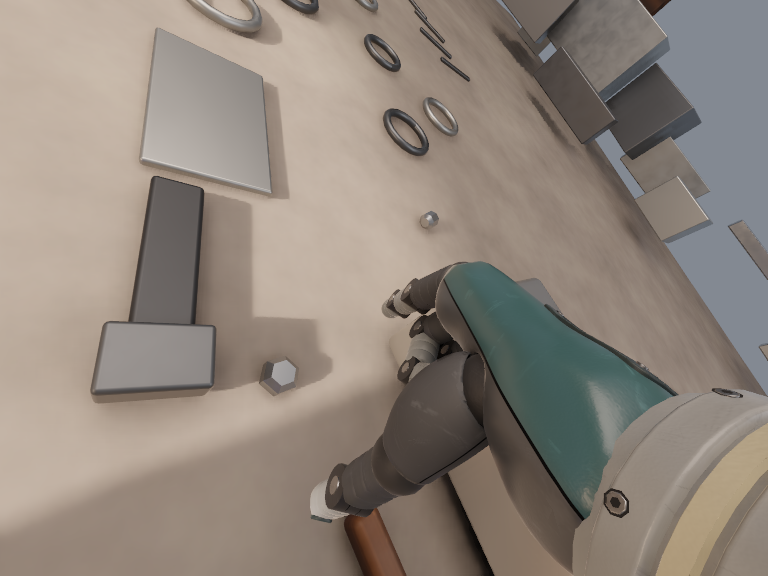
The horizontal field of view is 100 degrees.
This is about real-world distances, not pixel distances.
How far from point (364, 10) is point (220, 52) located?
580mm

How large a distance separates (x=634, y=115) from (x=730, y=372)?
1396 millimetres

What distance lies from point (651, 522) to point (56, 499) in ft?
0.98

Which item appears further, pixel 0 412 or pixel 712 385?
pixel 712 385

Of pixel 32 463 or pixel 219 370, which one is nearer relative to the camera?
pixel 32 463

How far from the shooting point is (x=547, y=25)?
1688mm

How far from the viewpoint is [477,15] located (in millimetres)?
1792

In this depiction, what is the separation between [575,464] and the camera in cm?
6.2

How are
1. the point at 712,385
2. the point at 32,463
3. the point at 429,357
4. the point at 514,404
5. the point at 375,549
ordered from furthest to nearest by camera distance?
the point at 712,385, the point at 375,549, the point at 32,463, the point at 429,357, the point at 514,404

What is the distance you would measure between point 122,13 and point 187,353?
43.8 centimetres

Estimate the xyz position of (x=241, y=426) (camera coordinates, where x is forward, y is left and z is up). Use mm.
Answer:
(272, 120, -117)

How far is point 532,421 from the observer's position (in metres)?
0.07

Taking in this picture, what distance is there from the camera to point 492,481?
0.31 meters

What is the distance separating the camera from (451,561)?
1.077 feet

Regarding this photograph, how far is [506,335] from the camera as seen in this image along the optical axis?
91 millimetres

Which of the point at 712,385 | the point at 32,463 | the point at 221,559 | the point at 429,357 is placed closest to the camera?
the point at 429,357

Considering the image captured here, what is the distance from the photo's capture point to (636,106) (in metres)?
1.71

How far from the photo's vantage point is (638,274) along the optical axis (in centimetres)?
135.6

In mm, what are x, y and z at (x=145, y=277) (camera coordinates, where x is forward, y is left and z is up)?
(260, 193, 8)

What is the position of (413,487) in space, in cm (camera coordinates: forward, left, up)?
(11.0, -1.0, -6.8)

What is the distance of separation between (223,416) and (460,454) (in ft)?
0.78

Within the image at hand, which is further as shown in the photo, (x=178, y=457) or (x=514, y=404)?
(x=178, y=457)

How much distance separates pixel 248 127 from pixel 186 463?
0.38 metres
